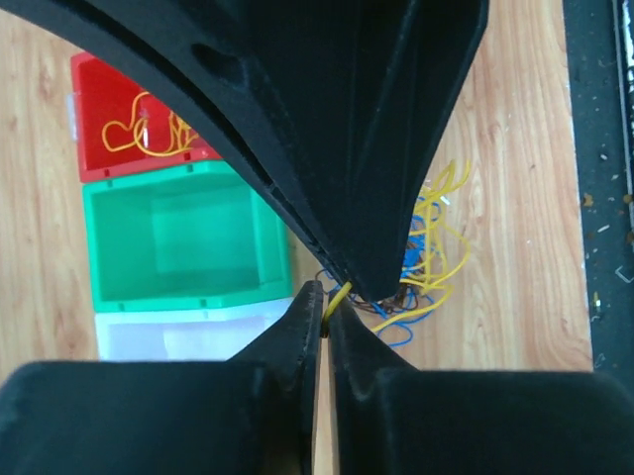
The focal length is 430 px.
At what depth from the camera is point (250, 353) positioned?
85mm

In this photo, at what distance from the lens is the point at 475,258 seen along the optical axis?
0.352 metres

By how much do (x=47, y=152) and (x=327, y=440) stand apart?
467mm

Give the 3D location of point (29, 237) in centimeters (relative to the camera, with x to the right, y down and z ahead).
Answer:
(-36.2, 0.1, 54.2)

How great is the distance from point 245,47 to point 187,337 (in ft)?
1.426

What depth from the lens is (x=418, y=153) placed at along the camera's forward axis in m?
0.107

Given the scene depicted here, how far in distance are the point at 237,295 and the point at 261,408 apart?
1.050 ft

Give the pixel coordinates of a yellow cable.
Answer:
[340, 293]

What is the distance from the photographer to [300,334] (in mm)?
97

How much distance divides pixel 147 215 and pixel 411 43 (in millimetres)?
417

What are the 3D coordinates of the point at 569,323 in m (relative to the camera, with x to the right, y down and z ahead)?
(0.198, 0.067, 0.328)

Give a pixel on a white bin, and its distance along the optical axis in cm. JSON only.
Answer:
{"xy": [196, 335], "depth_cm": 45.3}

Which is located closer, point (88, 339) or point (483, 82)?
point (483, 82)

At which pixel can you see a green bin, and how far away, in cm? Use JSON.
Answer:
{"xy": [188, 297], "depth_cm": 35.8}

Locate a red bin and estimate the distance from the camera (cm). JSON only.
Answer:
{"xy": [98, 163], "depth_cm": 40.8}

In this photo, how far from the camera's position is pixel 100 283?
396 millimetres

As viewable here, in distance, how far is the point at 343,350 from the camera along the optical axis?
8.8 cm

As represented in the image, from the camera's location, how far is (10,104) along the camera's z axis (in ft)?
1.793

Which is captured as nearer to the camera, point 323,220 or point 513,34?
point 323,220

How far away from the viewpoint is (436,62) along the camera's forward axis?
0.099 meters
